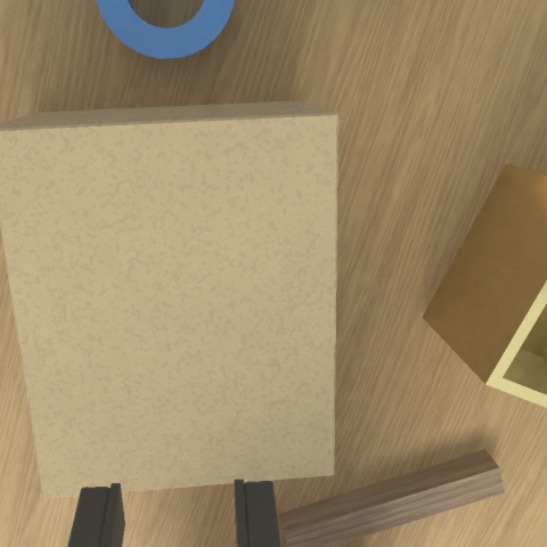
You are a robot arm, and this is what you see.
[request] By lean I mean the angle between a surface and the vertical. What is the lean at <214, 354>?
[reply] About 90 deg
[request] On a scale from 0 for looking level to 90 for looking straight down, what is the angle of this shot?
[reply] About 70 deg
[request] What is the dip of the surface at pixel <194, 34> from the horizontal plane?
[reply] About 0 deg
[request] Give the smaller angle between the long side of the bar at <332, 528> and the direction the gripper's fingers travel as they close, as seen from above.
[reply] About 16 deg
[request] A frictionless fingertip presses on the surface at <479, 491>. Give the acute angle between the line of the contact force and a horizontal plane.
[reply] About 90 deg
